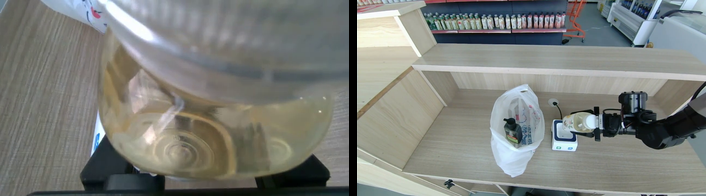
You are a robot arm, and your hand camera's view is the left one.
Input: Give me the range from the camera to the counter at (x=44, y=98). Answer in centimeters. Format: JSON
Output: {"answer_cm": 19.9}
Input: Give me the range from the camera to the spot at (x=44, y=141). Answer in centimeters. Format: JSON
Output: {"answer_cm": 18.4}
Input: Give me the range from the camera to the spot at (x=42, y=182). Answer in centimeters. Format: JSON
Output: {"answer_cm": 17.1}
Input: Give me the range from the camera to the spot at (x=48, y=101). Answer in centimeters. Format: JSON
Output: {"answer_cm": 20.0}
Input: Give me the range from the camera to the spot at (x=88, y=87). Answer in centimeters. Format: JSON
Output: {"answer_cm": 23.1}
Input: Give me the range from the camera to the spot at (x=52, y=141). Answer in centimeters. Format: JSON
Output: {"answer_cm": 18.8}
